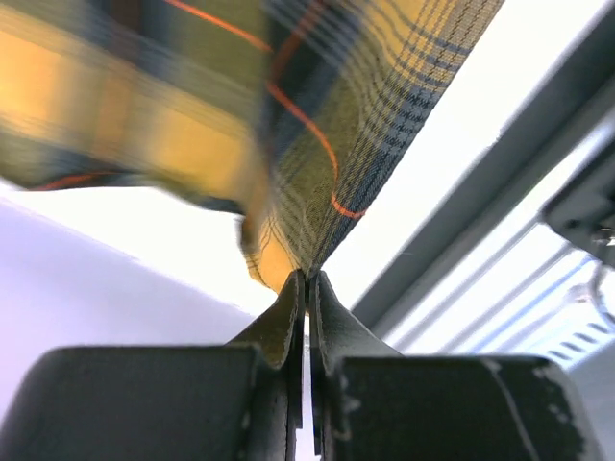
Input: Camera distance of point <563, 137>? Use cm.
Output: About 19.8 centimeters
Input: Camera distance of point <139, 300>? Use cm.
Output: About 29.1 centimeters
Input: Camera distance of point <10, 342>? Use cm.
Output: About 23.5 centimeters
Input: Camera distance of point <578, 109>? Use cm.
Output: About 18.9 centimeters
Input: Camera distance of point <573, 135>? Use cm.
Output: About 19.5 centimeters
